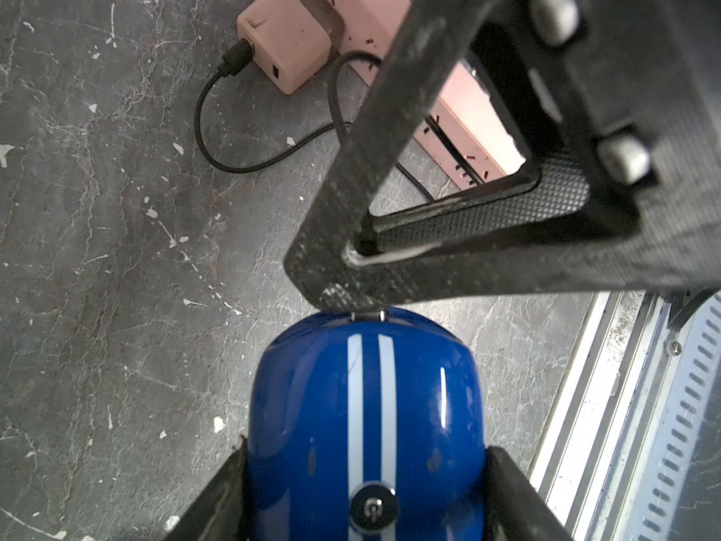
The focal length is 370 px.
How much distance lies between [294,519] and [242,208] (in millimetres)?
169

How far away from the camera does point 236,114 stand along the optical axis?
21.3 cm

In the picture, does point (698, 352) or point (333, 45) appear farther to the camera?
point (698, 352)

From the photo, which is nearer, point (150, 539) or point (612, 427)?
point (150, 539)

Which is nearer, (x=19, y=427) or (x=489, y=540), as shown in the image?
(x=489, y=540)

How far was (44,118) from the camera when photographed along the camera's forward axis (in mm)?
191

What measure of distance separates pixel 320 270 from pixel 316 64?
18.0cm

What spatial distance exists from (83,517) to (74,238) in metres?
0.130

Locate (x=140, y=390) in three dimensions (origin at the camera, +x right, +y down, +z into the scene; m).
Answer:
(-0.114, 0.058, 0.196)

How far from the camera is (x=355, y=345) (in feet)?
0.241

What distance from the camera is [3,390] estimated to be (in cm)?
18.2

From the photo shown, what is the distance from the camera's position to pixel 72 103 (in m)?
0.195

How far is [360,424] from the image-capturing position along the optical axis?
0.236 ft

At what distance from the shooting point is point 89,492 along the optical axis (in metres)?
0.189

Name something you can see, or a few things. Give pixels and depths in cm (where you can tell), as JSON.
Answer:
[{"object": "black cable", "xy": [240, 170]}, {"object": "pink adapter", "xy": [287, 42], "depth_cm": 19.5}, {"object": "electric shaver", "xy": [366, 407], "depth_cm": 7.2}]

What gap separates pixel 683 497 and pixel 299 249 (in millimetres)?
369

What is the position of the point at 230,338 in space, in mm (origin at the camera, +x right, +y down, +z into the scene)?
(-72, 35, 207)

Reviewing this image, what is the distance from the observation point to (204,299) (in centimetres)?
20.5
